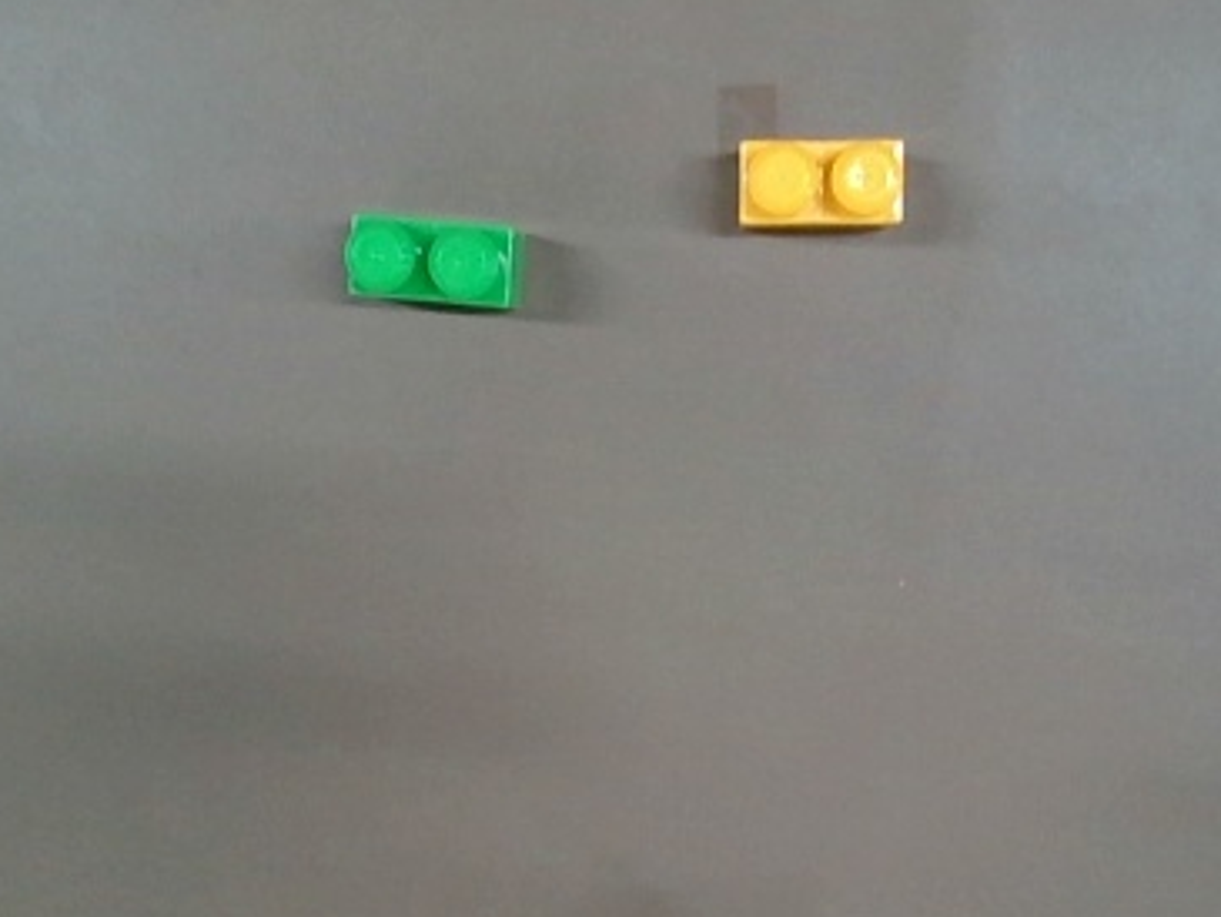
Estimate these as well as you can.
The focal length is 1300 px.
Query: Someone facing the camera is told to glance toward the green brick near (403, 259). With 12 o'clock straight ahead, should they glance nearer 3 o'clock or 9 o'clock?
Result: 3 o'clock
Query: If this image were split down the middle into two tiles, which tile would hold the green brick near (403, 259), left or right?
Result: left
